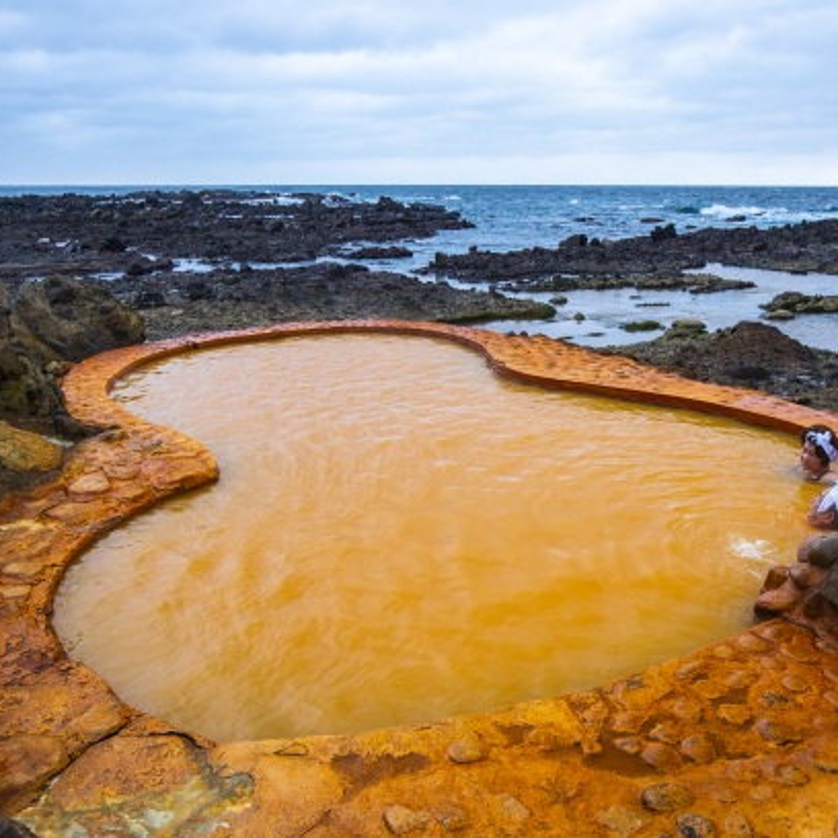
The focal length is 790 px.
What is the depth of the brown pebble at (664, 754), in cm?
282.8
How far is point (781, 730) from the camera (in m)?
2.957
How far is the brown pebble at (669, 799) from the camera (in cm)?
260.4
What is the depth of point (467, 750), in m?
2.844
